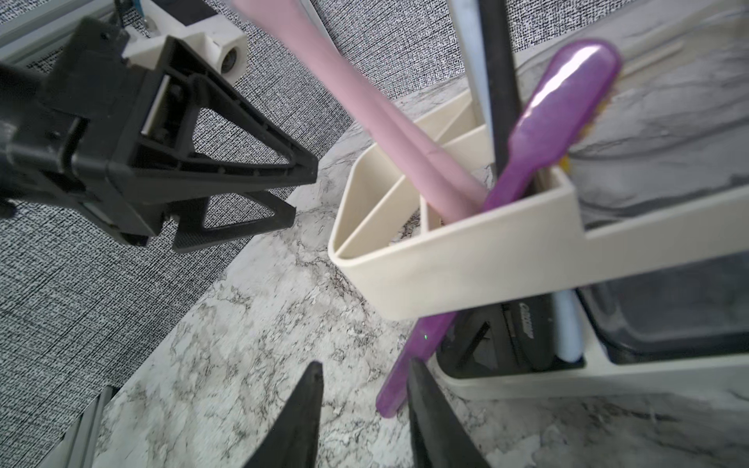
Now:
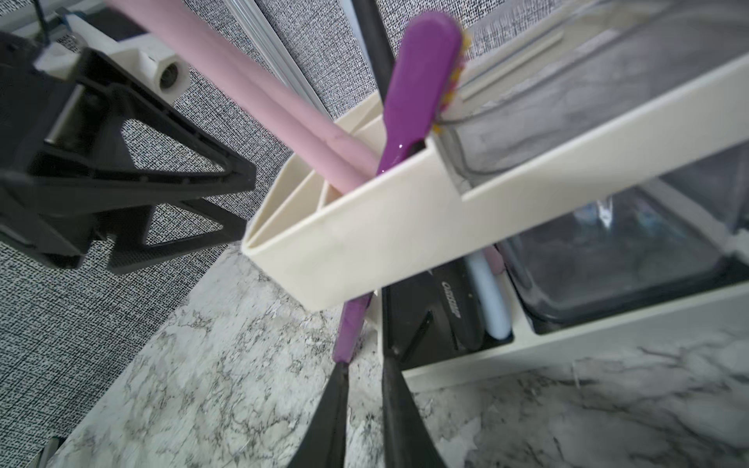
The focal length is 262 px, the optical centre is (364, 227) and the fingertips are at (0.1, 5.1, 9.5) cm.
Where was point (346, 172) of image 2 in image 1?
[443, 190]
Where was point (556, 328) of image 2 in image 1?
[634, 359]
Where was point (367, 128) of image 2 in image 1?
[462, 140]
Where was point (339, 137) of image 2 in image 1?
[436, 150]
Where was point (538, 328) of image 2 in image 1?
[613, 356]
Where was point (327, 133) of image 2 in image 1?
[425, 145]
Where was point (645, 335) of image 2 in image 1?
[740, 380]
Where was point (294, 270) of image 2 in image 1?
[383, 284]
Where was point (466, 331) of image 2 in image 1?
[535, 352]
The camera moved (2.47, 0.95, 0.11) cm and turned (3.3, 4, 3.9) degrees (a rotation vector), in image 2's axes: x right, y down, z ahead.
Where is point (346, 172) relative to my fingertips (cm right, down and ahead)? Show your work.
Same point in image 1: (443, 190)
Lens distortion: small
With the camera's turn undone = (443, 190) rotated by (-3.3, -4, -3.9) degrees = (421, 201)
Parallax in x = 421 - 346 = 75 px
Pixels from centre = 421 - 364 = 57 px
Depth = (focal length · move right - pixels from centre · move ahead) / parallax = (262 · 2.47 - 57 · 0.11) / 75 = (647.14 - 6.27) / 75 = 640.87 / 75 = 8.5 cm
Right of the camera = (x - centre x) · depth / focal length = (346 - 364) · 8.5 / 262 = -0.6 cm
Down from the camera = (y - centre y) · depth / focal length = (172 - 227) · 8.5 / 262 = -1.8 cm
From the fingertips = (right, down, depth) - fingertips = (-0.6, -1.8, 8.5) - (0.1, 5.1, 9.5) = (-0.7, -6.9, -1.0) cm
Would closing now pinch that exact spot? no
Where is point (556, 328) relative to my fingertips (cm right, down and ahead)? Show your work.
Same point in image 1: (634, 359)
Lens distortion: small
With the camera's turn undone = (634, 359) rotated by (-3.3, -4, -3.9) degrees = (614, 351)
Parallax in x = 614 - 556 = 58 px
Pixels from centre = 614 - 364 = 250 px
Depth = (focal length · move right - pixels from centre · move ahead) / parallax = (262 · 2.47 - 250 · 0.11) / 58 = (647.14 - 27.5) / 58 = 619.64 / 58 = 10.7 cm
Right of the camera ≈ 7.8 cm
Down from the camera ≈ 3.9 cm
From the fingertips = (right, down, depth) - fingertips = (7.8, 3.9, 10.7) - (0.1, 5.1, 9.5) = (7.7, -1.2, 1.2) cm
Would closing now pinch that exact spot? no
